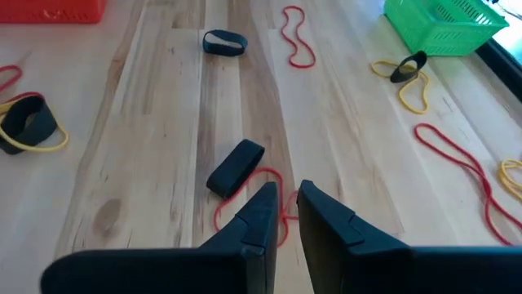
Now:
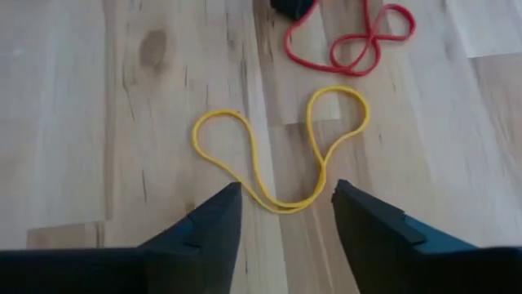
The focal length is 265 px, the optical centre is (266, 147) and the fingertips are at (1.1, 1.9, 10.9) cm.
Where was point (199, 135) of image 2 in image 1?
out of view
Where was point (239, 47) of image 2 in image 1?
[178, 219]
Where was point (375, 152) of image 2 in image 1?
out of view
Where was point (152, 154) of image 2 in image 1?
out of view
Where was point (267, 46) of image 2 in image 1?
[200, 219]
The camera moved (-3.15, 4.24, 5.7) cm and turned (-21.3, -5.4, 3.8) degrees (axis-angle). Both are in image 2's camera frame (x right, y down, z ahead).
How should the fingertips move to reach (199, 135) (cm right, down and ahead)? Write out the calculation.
In image 1: out of view, so can't triangulate
Depth ≈ 15.2 cm
Right of the camera = (x − centre x) × depth ÷ focal length = (199 − 266) × 15.2 ÷ 265 = -3.8 cm
Down from the camera = (y − centre y) × depth ÷ focal length = (135 − 147) × 15.2 ÷ 265 = -0.7 cm
Offset = (right, down, depth) − fingertips = (-3.8, -0.7, 15.2) − (1.1, 1.9, 10.9) = (-4.9, -2.6, 4.3) cm
Between the fingers? no
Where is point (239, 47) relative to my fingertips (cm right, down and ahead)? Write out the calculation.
In image 1: (178, 219)
Lens distortion: small
With the camera's turn undone = (178, 219) rotated by (21.3, 5.4, -3.8) degrees = (209, 123)
Disparity in y = 123 − 47 = 76 px
Pixels from centre = 123 − 147 = -24 px
Depth = (focal length × move down − pixels from centre × move ahead) ÷ disparity = (265 × 4.24 − (-24) × 5.7) ÷ 76 = (1123.6 − (-136.8)) ÷ 76 = 1260.4 ÷ 76 = 16.6 cm
Right of the camera = (x − centre x) × depth ÷ focal length = (239 − 266) × 16.6 ÷ 265 = -1.7 cm
Down from the camera = (y − centre y) × depth ÷ focal length = (47 − 147) × 16.6 ÷ 265 = -6.3 cm
Offset = (right, down, depth) − fingertips = (-1.7, -6.3, 16.6) − (1.1, 1.9, 10.9) = (-2.8, -8.2, 5.7) cm
Between the fingers? no
